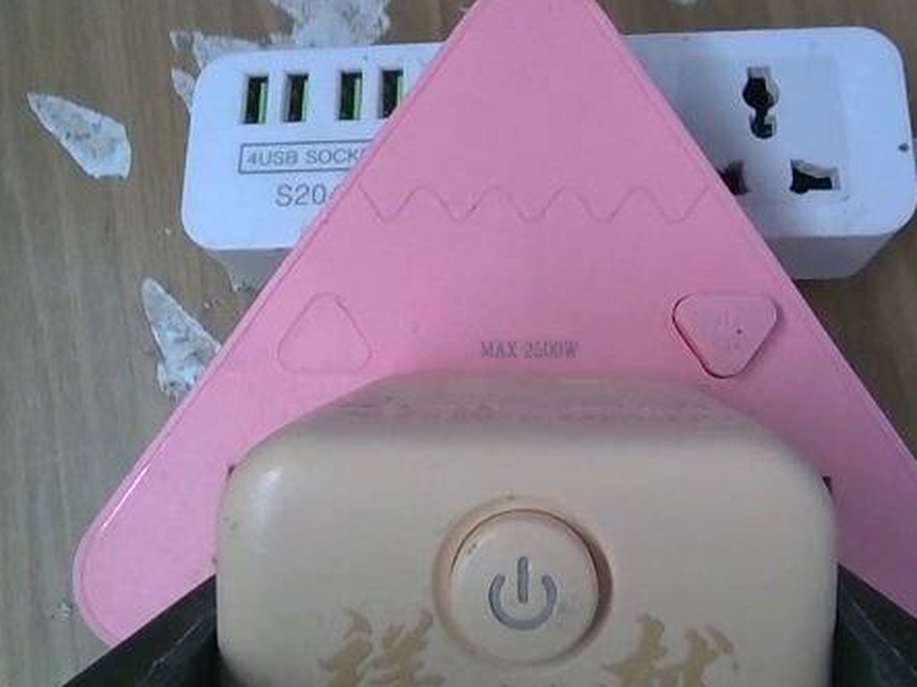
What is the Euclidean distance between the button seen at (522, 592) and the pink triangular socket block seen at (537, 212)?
7.5 centimeters
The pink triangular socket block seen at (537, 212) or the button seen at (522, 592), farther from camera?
the pink triangular socket block
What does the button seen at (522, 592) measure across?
1.3 centimeters
